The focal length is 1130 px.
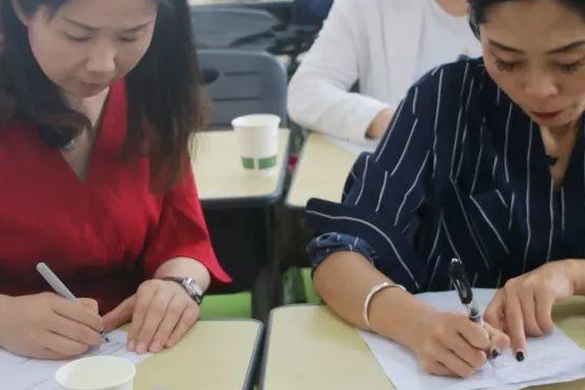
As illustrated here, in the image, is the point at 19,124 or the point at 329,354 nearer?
the point at 329,354

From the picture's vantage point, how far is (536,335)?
138 cm

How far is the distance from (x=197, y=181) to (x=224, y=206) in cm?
12

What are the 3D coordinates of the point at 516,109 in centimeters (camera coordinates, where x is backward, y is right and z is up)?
(-159, 32, 12)

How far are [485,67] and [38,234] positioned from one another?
2.32ft

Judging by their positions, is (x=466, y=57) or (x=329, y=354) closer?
(x=329, y=354)

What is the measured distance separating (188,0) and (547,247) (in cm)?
66

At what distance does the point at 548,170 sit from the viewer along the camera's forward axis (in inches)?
62.2

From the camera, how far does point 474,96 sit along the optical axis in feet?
5.31

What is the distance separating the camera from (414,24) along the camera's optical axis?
8.08ft

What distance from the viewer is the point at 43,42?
61.3 inches

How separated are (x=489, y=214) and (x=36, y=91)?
0.68m

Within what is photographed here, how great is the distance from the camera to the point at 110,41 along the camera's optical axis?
1.55 meters

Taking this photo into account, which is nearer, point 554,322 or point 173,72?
point 554,322

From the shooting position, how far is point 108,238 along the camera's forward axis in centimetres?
177

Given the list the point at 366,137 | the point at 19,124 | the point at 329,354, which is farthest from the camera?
the point at 366,137

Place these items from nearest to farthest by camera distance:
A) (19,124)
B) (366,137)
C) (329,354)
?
(329,354)
(19,124)
(366,137)

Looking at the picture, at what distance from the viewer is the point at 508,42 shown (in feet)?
4.73

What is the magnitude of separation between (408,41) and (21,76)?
1.07 metres

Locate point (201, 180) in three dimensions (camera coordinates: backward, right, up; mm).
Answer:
(-2250, -181, 28)

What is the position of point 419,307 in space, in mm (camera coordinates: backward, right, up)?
(-1400, 157, -140)

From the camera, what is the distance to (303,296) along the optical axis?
10.7 feet

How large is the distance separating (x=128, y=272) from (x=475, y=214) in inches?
23.1
